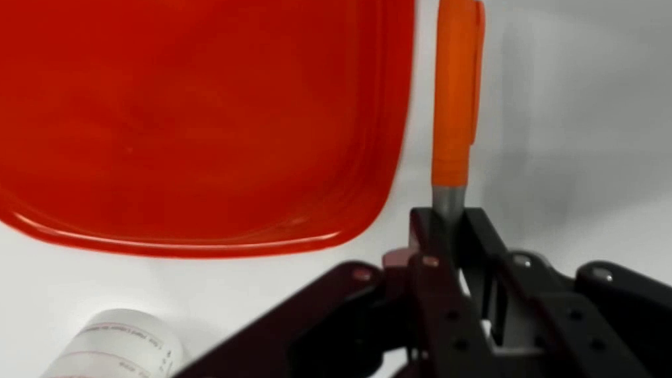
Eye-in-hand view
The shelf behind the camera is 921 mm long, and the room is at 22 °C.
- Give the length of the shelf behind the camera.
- The shelf behind the camera is 921 mm long.
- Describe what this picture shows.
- A black gripper holds an orange pen-like object over a white surface, beside a red tray-like container and a white rounded item.
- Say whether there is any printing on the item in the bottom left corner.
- Yes, there is.
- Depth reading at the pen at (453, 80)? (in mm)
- 146 millimeters.
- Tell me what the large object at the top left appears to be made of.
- It appears to be made of smooth, shiny plastic.
